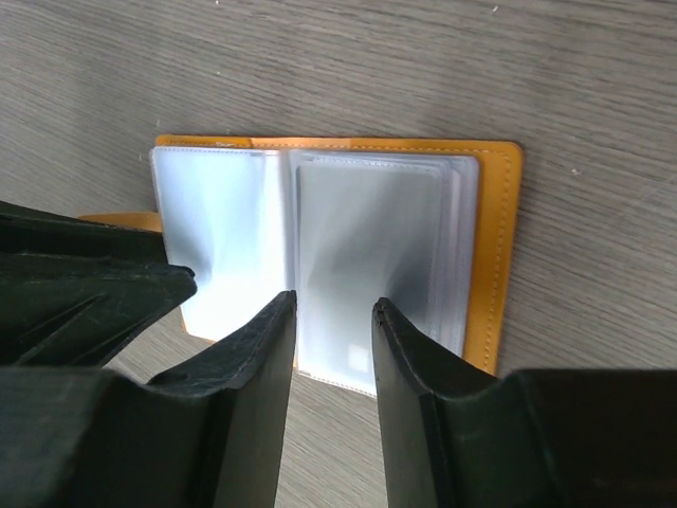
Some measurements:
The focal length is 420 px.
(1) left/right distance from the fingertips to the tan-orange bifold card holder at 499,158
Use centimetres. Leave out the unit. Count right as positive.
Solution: 5.2
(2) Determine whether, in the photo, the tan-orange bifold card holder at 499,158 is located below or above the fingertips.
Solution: Above.
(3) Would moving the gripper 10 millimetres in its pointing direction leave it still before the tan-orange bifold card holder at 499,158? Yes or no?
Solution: Yes.
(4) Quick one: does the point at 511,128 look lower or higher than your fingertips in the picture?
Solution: Higher.
